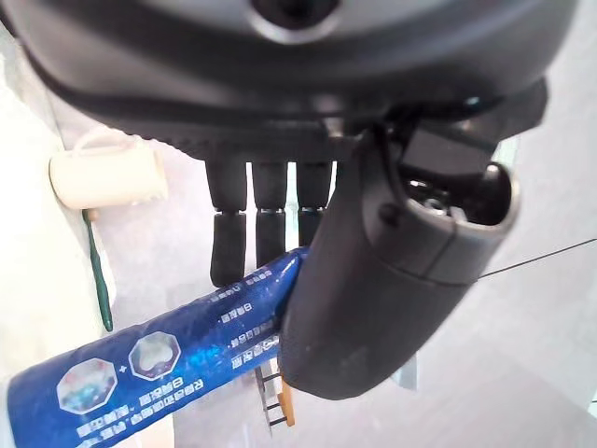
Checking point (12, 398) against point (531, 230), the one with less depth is point (12, 398).
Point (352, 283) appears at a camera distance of 62 mm.
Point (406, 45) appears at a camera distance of 40 mm.
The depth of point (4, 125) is 270 mm.
